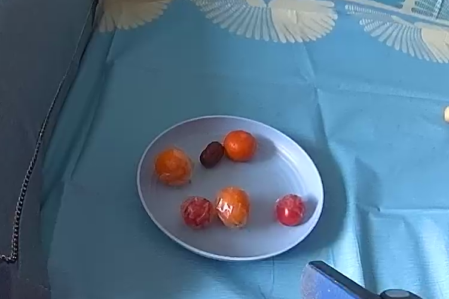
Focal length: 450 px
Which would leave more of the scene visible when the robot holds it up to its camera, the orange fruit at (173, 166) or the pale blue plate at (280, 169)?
the orange fruit
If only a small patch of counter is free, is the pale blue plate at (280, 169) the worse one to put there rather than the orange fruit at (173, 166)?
yes
